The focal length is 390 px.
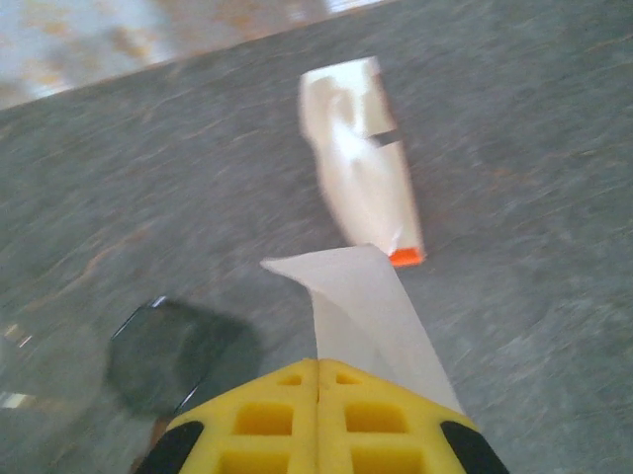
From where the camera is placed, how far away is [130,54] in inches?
20.28

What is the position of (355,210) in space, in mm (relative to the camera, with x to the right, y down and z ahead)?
(27, -18, 300)

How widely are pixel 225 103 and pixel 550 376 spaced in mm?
442

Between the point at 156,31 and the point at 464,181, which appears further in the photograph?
the point at 156,31

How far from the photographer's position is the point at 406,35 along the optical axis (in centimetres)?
45.3

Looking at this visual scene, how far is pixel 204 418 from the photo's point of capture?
0.06 m

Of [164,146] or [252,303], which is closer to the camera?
[252,303]

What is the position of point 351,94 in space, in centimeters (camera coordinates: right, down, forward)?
(2.3, -10.5, 28.9)

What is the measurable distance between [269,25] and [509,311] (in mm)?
440

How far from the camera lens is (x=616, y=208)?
334 millimetres

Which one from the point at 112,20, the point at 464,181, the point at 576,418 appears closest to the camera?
the point at 576,418

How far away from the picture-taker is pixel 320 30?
48.5 cm

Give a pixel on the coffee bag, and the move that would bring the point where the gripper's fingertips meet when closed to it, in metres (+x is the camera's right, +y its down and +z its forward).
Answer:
(362, 187), offset (0.031, -0.070, 0.198)

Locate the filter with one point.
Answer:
(362, 307)

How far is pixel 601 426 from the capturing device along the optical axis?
0.28 m

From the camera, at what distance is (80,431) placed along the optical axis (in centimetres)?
37.0

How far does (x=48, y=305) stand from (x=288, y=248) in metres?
0.28

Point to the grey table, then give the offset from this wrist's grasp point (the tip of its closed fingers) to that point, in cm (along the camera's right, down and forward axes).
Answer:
[148,168], offset (-20.9, -11.5, 37.3)

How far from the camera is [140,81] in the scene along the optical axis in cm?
52.5

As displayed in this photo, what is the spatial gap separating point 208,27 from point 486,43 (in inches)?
13.33
